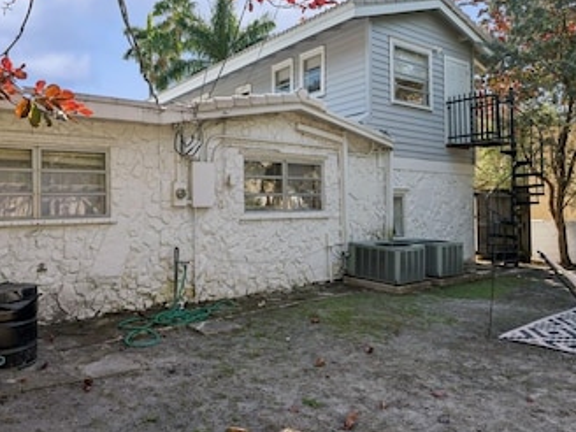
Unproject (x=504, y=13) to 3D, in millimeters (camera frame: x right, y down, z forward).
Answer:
(4805, -4586, 10924)

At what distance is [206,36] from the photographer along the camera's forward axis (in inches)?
759

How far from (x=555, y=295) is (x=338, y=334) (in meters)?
4.62

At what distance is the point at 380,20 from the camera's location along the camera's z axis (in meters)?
10.2

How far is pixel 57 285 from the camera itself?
5785 millimetres

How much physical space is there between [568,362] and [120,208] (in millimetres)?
5365

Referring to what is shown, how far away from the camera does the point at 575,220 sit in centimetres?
1240

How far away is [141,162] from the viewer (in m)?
6.43

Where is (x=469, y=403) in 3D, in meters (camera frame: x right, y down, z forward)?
(1.37, 1.43, 3.90)

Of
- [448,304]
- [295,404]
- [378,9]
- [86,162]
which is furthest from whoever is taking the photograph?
[378,9]

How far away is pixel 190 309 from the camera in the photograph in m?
6.67

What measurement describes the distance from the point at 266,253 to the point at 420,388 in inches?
163

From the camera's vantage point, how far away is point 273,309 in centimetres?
688

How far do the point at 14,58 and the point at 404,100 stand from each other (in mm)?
9172

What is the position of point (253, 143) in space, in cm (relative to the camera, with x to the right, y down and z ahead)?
(-60, -121, 769)

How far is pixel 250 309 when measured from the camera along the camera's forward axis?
6.84 meters

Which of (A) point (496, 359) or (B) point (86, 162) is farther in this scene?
(B) point (86, 162)

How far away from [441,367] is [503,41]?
30.0ft

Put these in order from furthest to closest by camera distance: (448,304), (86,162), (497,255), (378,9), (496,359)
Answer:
(497,255), (378,9), (448,304), (86,162), (496,359)

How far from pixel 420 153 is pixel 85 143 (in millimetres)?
7577

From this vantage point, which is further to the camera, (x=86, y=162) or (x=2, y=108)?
(x=86, y=162)

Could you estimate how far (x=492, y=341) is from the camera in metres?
5.58

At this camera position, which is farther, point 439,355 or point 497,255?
point 497,255
